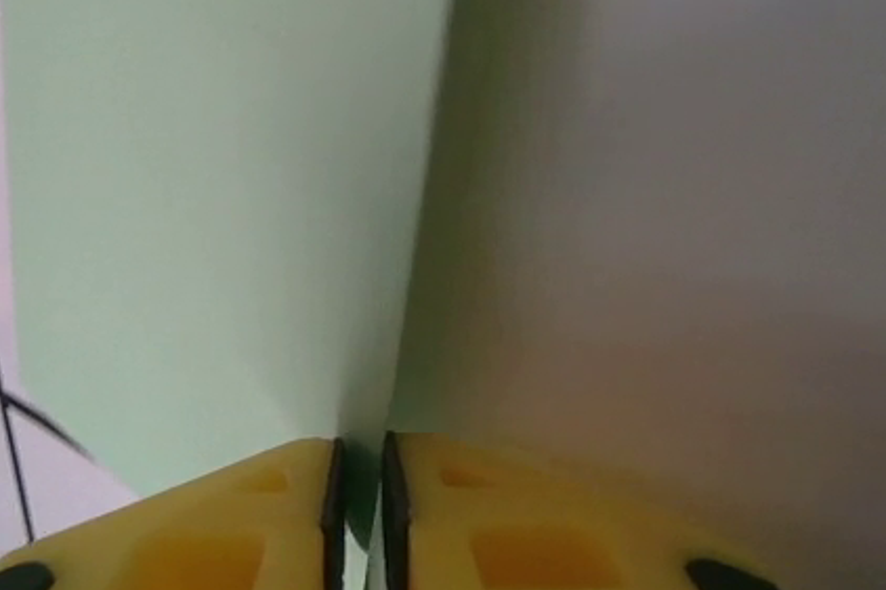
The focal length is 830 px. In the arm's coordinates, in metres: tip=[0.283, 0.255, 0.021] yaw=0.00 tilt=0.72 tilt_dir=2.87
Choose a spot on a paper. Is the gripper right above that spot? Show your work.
Paper: pixel (223, 38)
Spot straight below the gripper: (420, 436)
Gap right in the image ≈ -0.028 m
Gap up in the image ≈ 0.046 m
Image right, in the arm's axes = (cos(yaw), sin(yaw)) = (cos(0.00), sin(0.00)) = (1.000, 0.000)
Image up, in the arm's axes = (-sin(yaw), cos(yaw)) = (0.000, 1.000)
Move = gap right × image right + gap up × image up = -0.028 × (1.000, 0.000) + 0.046 × (0.000, 1.000) = (-0.028, 0.046) m
Target = tip + move = (0.283, 0.255) + (-0.028, 0.046) = (0.255, 0.301) m
Length of the move = √((-0.028)² + 0.046²) = 0.054 m
Lined up (within 0.02 m)? 0.054 ≥ 0.02, so no
